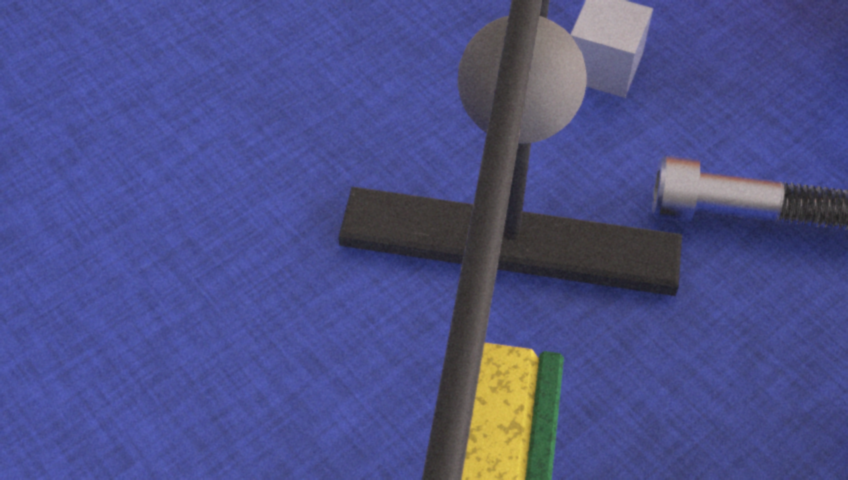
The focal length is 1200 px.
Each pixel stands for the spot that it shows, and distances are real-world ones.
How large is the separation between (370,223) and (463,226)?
1.73 inches

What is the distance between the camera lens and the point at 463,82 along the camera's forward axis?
36.5 cm

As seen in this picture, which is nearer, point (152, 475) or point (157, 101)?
point (152, 475)

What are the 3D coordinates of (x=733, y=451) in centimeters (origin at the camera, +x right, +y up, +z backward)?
(13.3, -9.1, -51.9)

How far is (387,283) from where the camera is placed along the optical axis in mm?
565

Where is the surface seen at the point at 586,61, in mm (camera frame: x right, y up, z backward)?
(84, 92, -620)

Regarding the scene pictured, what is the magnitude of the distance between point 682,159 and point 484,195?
304 mm

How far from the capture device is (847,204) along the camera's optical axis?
56.4 centimetres

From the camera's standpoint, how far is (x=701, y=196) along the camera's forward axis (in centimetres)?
56.8

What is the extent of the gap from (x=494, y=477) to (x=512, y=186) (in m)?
0.269

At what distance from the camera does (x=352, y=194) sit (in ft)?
1.901

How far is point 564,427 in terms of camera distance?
20.66 inches

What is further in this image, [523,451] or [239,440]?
[239,440]

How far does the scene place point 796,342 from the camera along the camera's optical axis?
0.549 m

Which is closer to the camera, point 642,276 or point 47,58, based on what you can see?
point 642,276

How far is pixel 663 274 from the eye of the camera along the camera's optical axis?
0.555 meters

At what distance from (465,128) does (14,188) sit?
22.7cm
